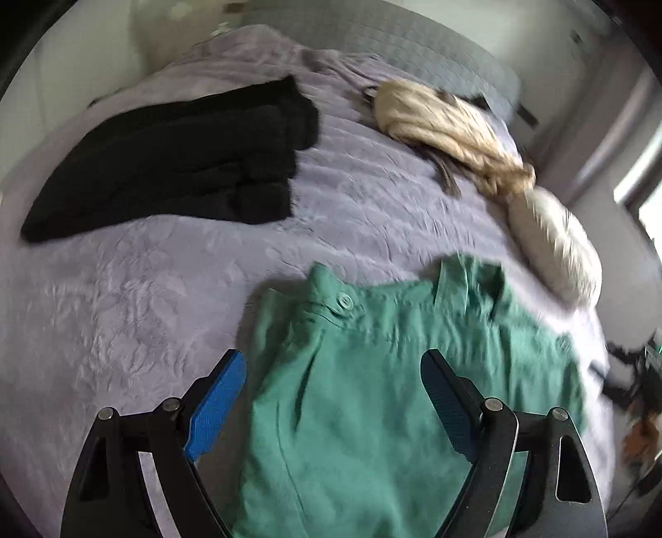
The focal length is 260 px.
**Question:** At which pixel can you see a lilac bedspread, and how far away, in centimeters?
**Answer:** (145,289), 17.8 cm

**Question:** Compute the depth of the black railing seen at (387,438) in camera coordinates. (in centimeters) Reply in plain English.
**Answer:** There isn't a black railing in this view.

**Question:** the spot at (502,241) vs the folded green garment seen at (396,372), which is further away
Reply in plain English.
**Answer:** Ranking the spot at (502,241) and the folded green garment seen at (396,372) by depth, the farther comes out as the spot at (502,241).

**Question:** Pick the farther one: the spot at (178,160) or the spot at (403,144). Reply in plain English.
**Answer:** Seen from the camera, of the spot at (178,160) and the spot at (403,144) the further one is the spot at (403,144).

